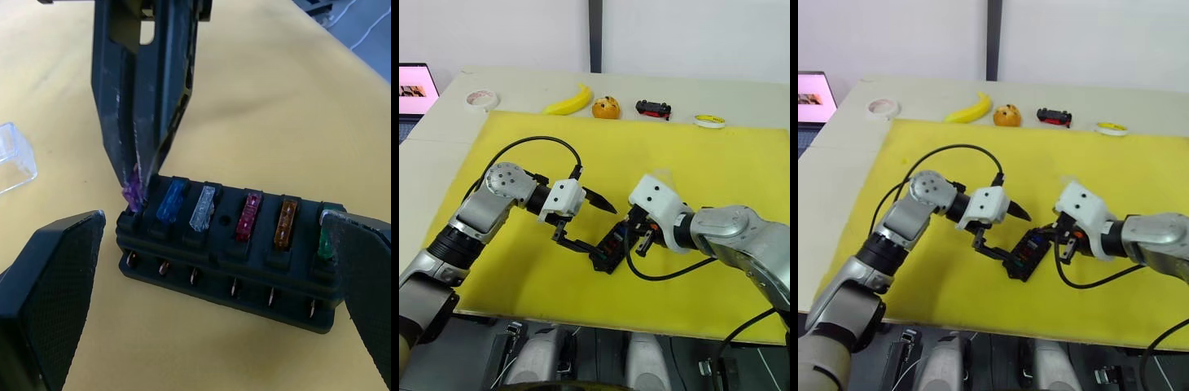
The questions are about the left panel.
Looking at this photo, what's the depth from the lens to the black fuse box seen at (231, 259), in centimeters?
12 cm
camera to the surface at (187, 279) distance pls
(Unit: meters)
0.14 m
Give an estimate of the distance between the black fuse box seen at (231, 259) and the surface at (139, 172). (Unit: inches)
2 in
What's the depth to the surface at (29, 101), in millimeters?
250 mm
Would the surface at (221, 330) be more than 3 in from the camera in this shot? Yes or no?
yes
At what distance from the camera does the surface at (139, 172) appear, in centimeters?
12 cm
